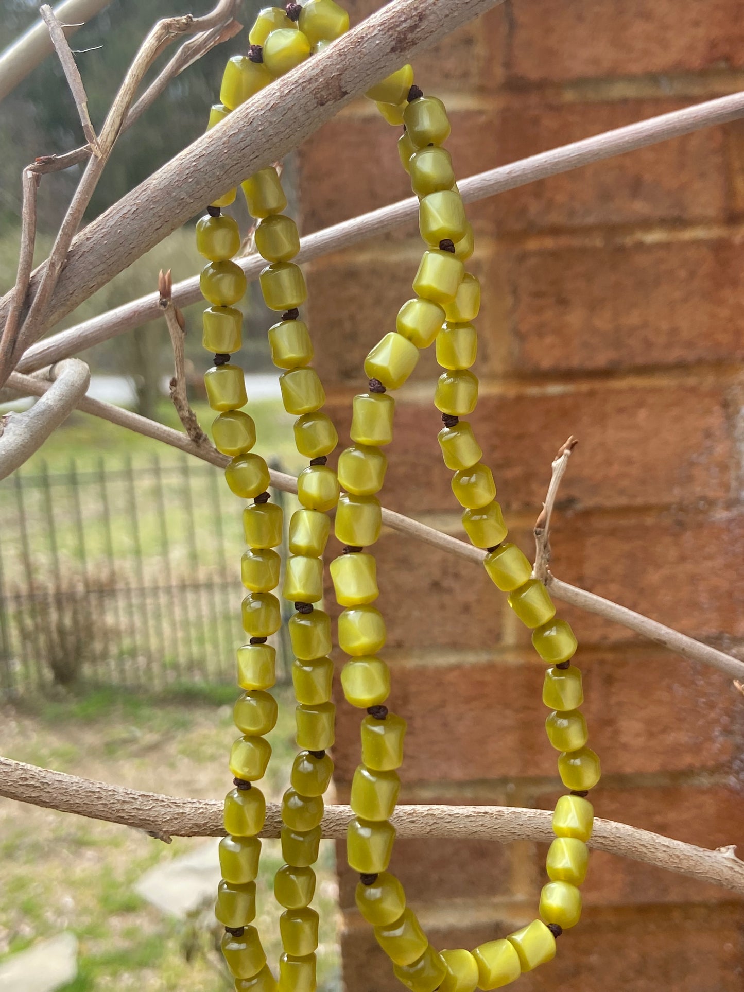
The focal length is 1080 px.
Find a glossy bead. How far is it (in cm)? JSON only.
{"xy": [383, 742], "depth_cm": 20.5}
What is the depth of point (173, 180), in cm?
18.0
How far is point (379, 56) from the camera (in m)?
0.177
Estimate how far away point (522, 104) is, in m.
0.273
